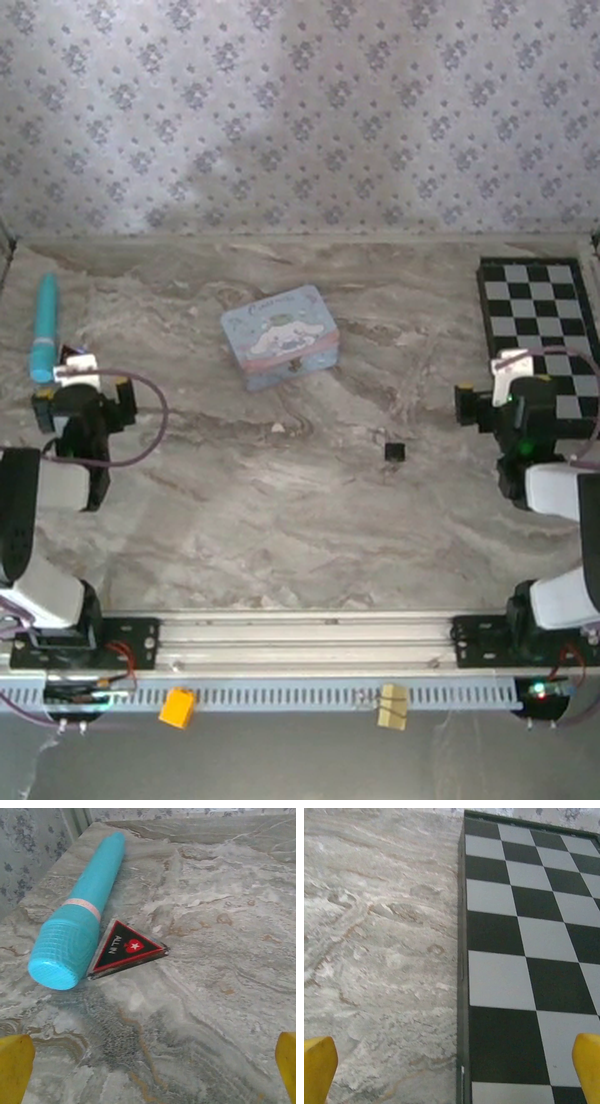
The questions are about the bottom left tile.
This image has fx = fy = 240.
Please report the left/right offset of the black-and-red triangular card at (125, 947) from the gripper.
2.3 centimeters left.

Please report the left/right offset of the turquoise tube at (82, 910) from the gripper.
5.8 centimeters left.

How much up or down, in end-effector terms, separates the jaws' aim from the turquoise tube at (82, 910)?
2.0 centimeters up.

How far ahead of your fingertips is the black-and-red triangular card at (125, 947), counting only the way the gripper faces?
11.8 centimeters.

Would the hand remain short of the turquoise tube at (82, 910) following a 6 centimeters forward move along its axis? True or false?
True.

